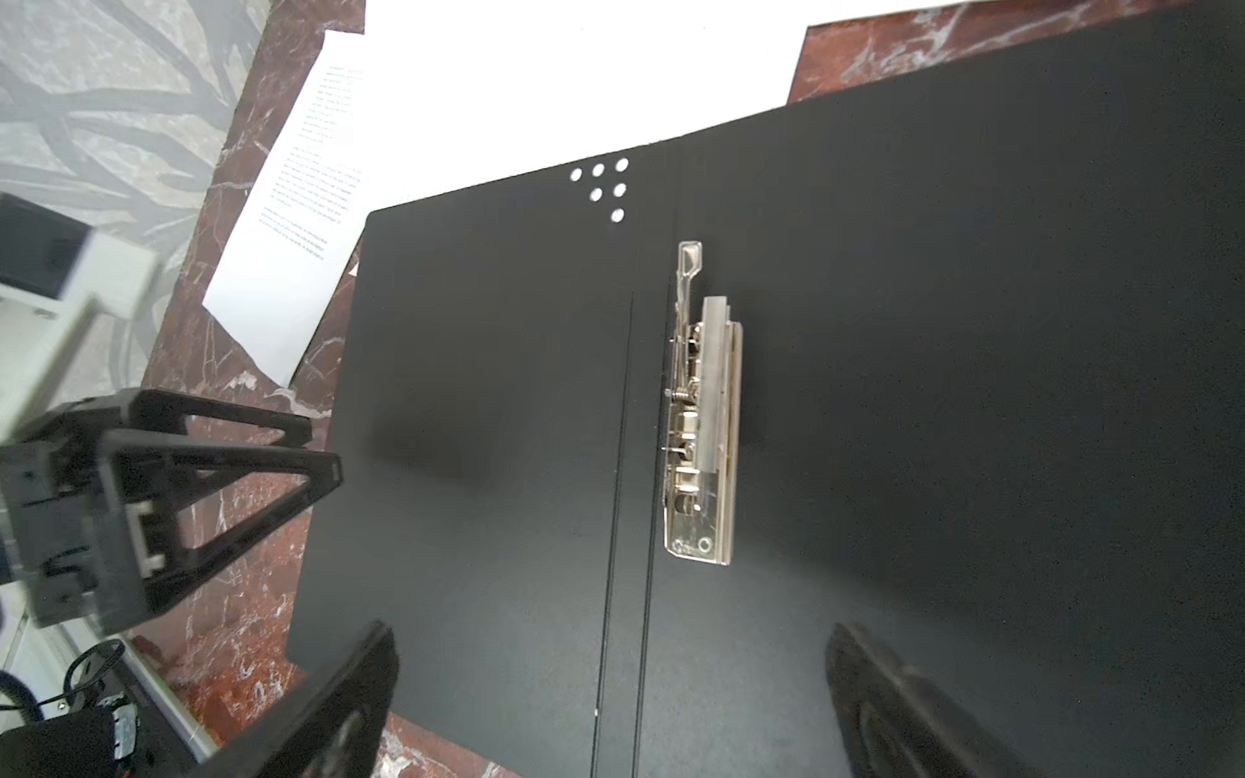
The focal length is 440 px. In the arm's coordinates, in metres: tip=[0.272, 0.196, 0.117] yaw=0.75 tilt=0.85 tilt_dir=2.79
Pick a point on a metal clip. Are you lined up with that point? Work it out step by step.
Metal clip: pixel (707, 344)
Spot straight below the gripper: (716, 583)
Error right in the picture ≈ 0.008 m (measured parallel to the ground, though from here the point appears left of the landing spot)
Error up in the picture ≈ 0.091 m
Picture right, in the arm's axes = (cos(yaw), sin(yaw)) = (cos(0.75), sin(0.75)) = (0.732, 0.682)
Picture up, in the arm's axes = (-sin(yaw), cos(yaw)) = (-0.682, 0.732)
Move = error right · picture right + error up · picture up = 0.008 · (0.732, 0.682) + 0.091 · (-0.682, 0.732) = (-0.056, 0.072) m
Goal = tip + move = (0.272, 0.196) + (-0.056, 0.072) = (0.216, 0.268) m
Distance to move = √((-0.056)² + 0.072²) = 0.091 m
Lined up (within 0.02 m)? 0.091 ≥ 0.02, so no
